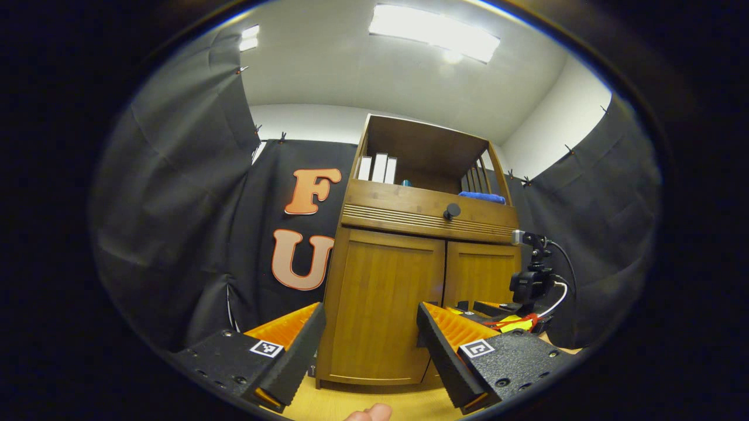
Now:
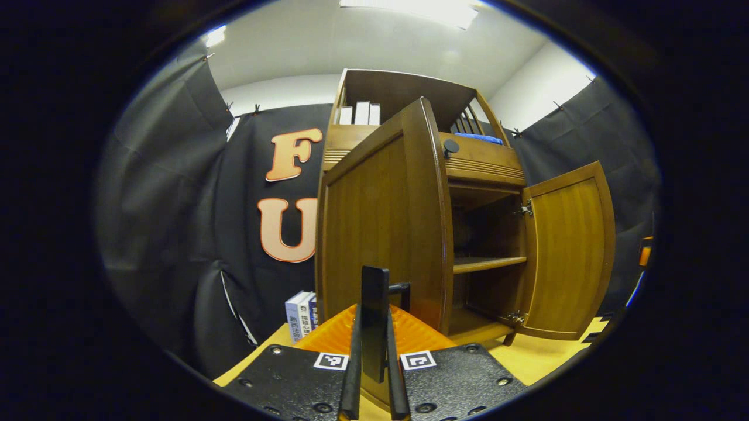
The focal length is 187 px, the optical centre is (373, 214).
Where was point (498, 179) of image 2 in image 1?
[494, 239]
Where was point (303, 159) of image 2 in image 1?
[321, 198]
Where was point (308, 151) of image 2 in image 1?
[326, 190]
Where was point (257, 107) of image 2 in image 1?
[284, 135]
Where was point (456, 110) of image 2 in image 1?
[467, 164]
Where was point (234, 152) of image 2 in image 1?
[257, 177]
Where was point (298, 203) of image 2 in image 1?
[312, 239]
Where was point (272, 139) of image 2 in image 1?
[295, 172]
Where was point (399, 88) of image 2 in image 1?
[416, 138]
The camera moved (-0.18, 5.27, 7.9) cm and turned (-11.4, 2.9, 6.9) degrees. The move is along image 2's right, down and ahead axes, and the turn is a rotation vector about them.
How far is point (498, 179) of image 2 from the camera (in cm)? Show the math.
Match in image 1: (494, 239)
Lens distortion: too large to triangulate
Estimated depth ~ 42.1 cm
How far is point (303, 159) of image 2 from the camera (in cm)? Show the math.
Match in image 1: (321, 198)
Lens distortion: too large to triangulate
Estimated depth ~ 85.3 cm
